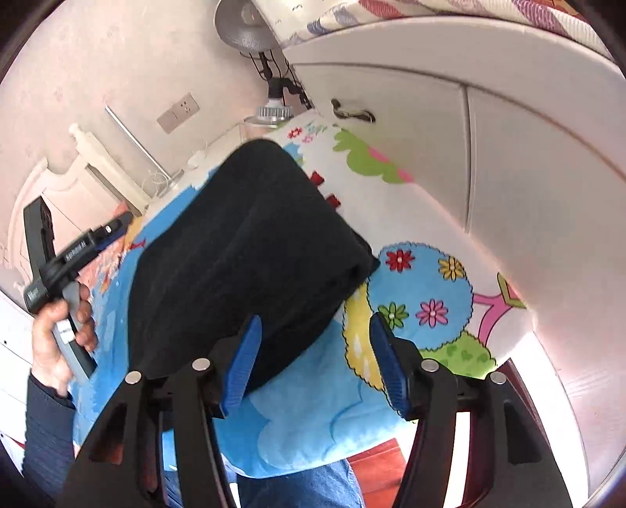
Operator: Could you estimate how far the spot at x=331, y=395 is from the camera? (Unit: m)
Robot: 0.169 m
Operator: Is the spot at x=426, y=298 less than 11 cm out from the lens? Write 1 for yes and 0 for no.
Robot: 0
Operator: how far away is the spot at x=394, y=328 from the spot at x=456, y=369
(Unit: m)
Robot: 0.061 m
